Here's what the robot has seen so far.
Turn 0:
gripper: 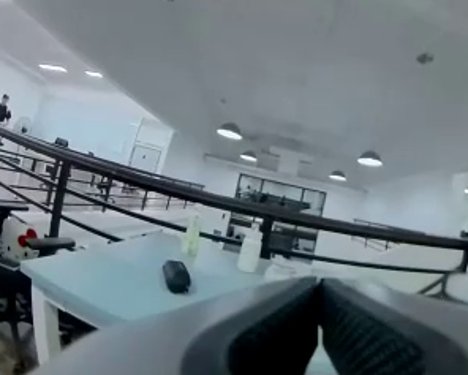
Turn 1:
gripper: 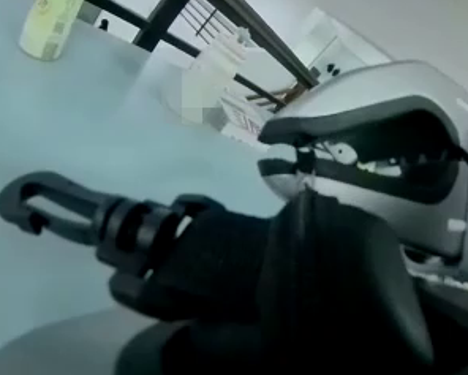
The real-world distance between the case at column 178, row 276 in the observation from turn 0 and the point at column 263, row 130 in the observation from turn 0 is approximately 20.5ft.
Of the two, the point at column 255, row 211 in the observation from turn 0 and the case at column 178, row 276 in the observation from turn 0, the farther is the point at column 255, row 211 in the observation from turn 0.
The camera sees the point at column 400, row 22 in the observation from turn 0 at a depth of 6.8ft.
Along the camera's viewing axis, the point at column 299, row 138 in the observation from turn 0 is 20.9ft out.
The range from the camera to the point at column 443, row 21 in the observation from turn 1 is 6.6ft.
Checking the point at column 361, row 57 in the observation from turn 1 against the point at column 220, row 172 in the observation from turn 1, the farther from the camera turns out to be the point at column 361, row 57 in the observation from turn 1.
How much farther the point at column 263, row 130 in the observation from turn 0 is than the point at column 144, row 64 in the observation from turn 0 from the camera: 8.8ft.
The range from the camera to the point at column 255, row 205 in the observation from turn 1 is 1.4ft.
